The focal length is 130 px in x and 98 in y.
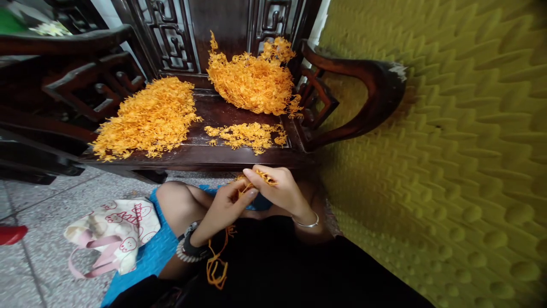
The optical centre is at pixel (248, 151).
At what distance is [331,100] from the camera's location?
30.3cm

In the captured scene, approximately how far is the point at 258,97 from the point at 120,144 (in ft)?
1.367

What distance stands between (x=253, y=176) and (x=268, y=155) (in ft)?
0.645

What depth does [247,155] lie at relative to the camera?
0.377 meters

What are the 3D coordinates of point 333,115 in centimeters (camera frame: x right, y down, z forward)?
(27.3, -15.3, 43.4)

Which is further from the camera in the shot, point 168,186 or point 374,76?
point 168,186

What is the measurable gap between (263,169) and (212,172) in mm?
528

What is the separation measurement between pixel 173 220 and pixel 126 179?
404 millimetres

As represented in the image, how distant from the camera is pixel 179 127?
37.7cm

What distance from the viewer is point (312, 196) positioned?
55.1 cm

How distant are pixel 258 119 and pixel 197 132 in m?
0.221

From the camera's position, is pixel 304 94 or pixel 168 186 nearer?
pixel 304 94

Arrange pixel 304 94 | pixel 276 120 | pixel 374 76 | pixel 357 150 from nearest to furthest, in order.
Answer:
pixel 374 76 < pixel 357 150 < pixel 304 94 < pixel 276 120

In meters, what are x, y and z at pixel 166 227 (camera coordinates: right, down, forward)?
(-0.306, 0.376, 0.507)

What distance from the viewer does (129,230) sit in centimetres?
42.4

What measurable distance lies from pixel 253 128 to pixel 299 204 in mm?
296

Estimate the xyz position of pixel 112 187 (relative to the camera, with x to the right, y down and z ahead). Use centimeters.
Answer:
(-61.4, 21.3, 60.7)

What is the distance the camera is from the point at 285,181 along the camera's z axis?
0.647ft

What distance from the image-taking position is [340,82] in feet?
1.238

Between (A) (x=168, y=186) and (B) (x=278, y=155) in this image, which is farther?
(A) (x=168, y=186)

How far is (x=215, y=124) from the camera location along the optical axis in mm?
458

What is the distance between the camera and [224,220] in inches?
7.79

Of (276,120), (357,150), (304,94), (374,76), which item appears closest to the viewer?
(374,76)
